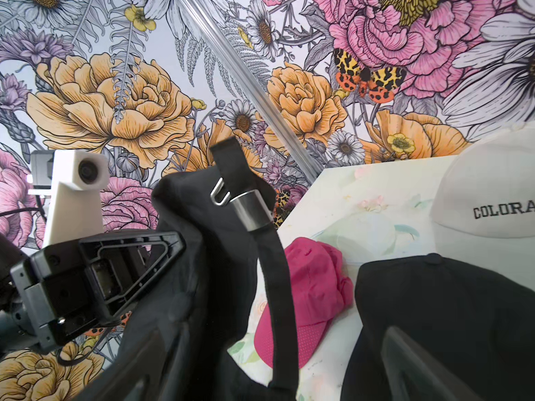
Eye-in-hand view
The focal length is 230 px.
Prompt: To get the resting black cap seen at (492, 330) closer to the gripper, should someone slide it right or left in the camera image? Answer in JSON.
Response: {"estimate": "left"}

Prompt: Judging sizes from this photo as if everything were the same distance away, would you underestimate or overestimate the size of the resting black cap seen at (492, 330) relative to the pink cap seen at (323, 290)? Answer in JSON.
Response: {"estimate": "overestimate"}

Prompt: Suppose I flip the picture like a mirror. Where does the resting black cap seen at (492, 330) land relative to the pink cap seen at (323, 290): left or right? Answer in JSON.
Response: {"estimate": "left"}

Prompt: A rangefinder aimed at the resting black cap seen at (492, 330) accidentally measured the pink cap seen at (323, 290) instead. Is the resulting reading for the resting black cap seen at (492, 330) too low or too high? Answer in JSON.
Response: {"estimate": "too high"}

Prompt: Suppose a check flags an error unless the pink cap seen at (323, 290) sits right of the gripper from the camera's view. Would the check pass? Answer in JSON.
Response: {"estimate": "yes"}

